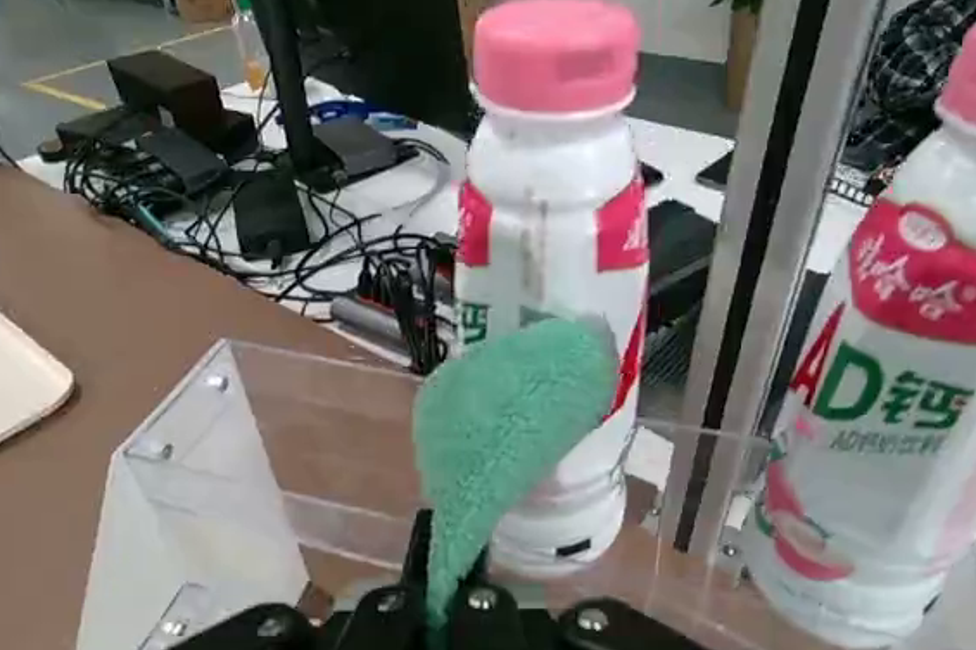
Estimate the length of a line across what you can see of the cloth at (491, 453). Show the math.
Physical size ≈ 3.5 cm
Edge pixels: (417, 395), (534, 486)
Size in the image = √((534 - 417)² + (486 - 395)²) = 148 px
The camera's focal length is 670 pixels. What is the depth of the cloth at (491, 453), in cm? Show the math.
Depth = focal length · physical size / size in the image = 670 · 3.5 / 148 = 15.8 cm
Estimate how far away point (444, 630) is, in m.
0.117
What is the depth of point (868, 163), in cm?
94.3
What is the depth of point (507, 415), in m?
0.145
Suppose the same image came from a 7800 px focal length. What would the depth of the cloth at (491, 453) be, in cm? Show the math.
Depth = focal length · physical size / size in the image = 7800 · 3.5 / 148 = 184.5 cm
